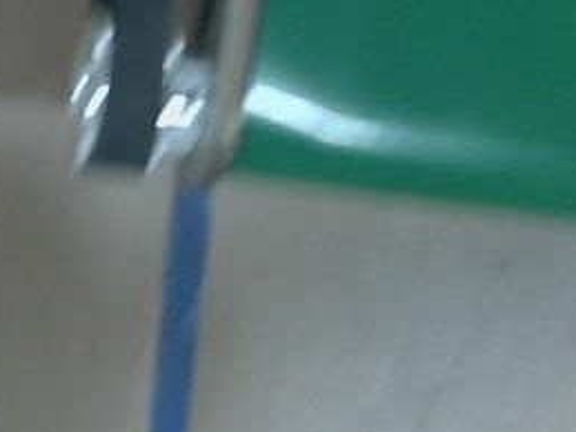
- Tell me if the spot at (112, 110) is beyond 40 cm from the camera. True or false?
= False
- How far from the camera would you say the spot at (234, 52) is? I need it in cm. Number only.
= 17.8
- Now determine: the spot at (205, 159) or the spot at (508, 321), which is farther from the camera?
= spot at (508, 321)
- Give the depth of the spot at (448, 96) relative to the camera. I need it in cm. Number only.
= 19.2
